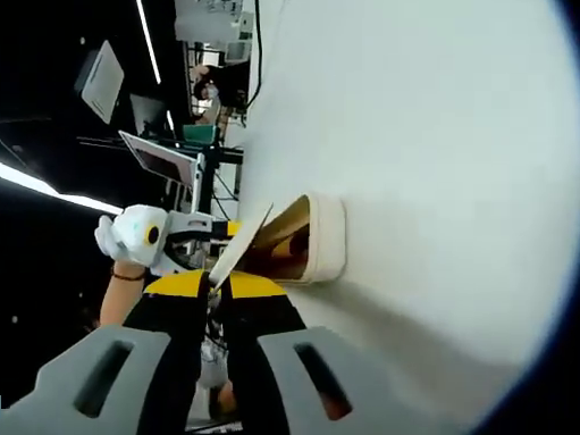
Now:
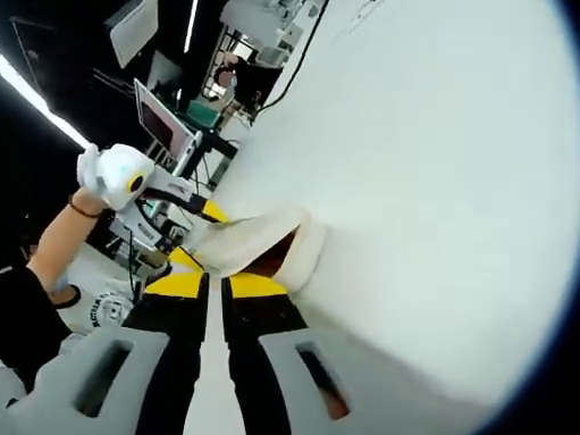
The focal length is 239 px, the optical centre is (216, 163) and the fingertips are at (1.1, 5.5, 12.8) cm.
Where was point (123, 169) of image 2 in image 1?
[135, 227]
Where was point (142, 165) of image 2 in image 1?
[152, 216]
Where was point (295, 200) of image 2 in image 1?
[311, 186]
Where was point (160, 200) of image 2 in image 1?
[189, 240]
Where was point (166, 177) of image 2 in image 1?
[183, 218]
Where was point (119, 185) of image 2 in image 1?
[137, 242]
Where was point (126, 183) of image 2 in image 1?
[143, 238]
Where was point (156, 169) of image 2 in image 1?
[170, 214]
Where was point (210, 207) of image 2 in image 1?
[232, 226]
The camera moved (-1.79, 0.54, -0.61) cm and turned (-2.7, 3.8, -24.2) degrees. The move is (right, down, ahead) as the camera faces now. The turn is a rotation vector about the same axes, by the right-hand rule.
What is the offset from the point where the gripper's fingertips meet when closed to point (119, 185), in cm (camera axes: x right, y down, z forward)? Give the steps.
Same point in image 1: (137, 242)
Lens distortion: too large to triangulate
Depth by eye ~ 24.6 cm
Right of the camera ~ -10.6 cm
Down from the camera ~ 2.5 cm
Offset = (right, down, depth) - fingertips = (-10.6, 2.5, 24.6) - (1.1, 5.5, 12.8) = (-11.7, -3.0, 11.8) cm
Between the fingers? no
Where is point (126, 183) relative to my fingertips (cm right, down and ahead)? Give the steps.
Same point in image 1: (143, 238)
Lens distortion: too large to triangulate
Depth by eye ~ 24.9 cm
Right of the camera ~ -9.9 cm
Down from the camera ~ 2.2 cm
Offset = (right, down, depth) - fingertips = (-9.9, 2.2, 24.9) - (1.1, 5.5, 12.8) = (-11.0, -3.3, 12.1) cm
Between the fingers? no
